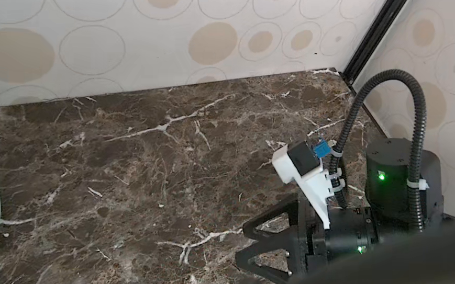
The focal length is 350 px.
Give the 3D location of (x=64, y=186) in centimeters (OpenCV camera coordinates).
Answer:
(-24.9, 6.1, 59.6)

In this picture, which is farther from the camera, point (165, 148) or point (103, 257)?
point (165, 148)

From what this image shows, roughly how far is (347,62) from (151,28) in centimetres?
55.5

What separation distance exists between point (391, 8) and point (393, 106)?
23.2 centimetres

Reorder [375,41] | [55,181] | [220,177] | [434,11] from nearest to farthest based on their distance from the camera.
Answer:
1. [55,181]
2. [220,177]
3. [434,11]
4. [375,41]

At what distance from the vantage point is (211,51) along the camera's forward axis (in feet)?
2.406

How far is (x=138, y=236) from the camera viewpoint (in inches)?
22.74

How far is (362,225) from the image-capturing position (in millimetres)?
375

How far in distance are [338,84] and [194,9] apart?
0.441 meters

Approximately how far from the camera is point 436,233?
0.190ft

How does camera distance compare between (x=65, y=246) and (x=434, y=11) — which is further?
(x=434, y=11)

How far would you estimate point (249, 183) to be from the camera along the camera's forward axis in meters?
0.667

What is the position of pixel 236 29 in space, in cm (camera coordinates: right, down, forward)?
(2.2, -21.8, 70.7)

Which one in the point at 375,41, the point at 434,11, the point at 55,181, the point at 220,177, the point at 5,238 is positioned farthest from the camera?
the point at 375,41

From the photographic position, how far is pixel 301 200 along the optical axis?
1.373 feet

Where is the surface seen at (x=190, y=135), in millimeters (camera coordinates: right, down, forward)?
(-66, -16, 698)

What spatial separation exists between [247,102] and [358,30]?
0.343 meters

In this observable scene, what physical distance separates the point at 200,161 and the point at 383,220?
1.233 ft

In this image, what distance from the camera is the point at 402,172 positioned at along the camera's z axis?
0.331m

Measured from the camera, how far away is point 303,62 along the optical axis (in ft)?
2.853

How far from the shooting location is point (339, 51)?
2.906 feet

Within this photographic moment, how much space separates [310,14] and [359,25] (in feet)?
0.562

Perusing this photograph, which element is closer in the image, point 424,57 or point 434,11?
point 434,11
